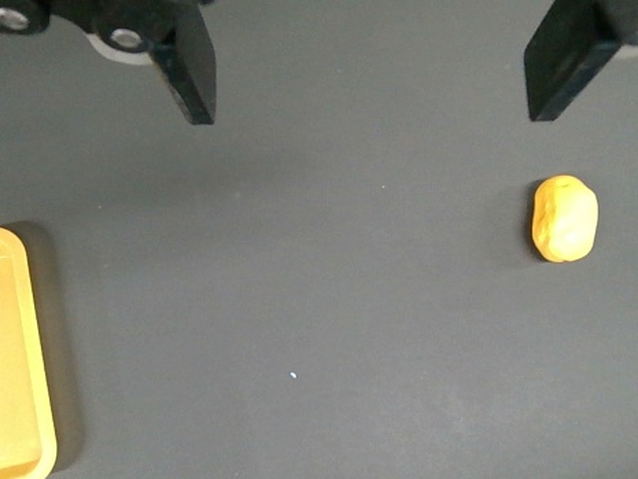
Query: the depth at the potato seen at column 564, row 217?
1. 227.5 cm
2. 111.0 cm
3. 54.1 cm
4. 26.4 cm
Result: 3
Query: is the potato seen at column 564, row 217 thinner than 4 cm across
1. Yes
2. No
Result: 2
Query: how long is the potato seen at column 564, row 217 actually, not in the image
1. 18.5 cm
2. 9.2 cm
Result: 2
